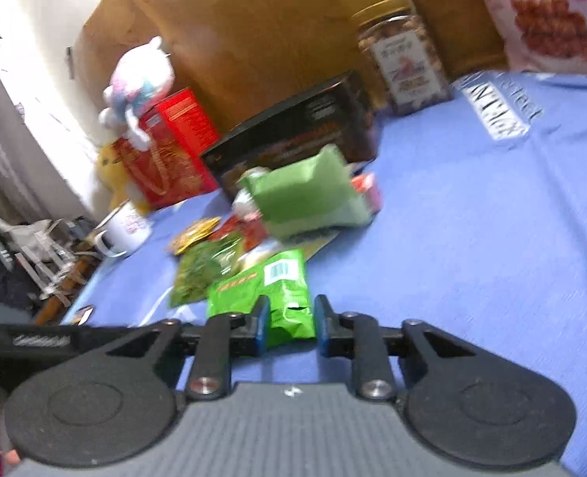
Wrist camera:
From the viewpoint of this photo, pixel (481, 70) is 30.5 cm away.
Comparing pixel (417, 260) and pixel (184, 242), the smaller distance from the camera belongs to pixel (417, 260).
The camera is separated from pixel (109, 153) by 54.9 cm.
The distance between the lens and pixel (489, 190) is 15.4 cm.
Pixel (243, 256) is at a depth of 25.7 cm.
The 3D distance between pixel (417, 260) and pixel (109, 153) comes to 66.2 cm.
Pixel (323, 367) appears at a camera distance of 13.8 cm.
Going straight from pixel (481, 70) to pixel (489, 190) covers 30.0 cm.
